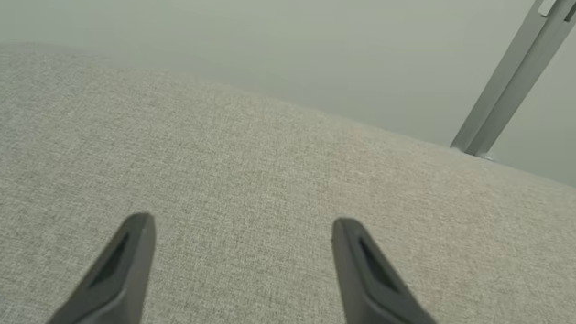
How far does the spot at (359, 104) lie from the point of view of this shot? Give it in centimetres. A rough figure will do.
65 centimetres.

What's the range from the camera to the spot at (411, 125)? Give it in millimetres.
679 millimetres.

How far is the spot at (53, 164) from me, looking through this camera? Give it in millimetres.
237 millimetres.

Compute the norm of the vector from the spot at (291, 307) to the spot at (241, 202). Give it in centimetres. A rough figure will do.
7 centimetres.

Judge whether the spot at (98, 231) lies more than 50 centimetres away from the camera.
No.

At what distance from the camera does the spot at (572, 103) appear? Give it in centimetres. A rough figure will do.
67 centimetres.

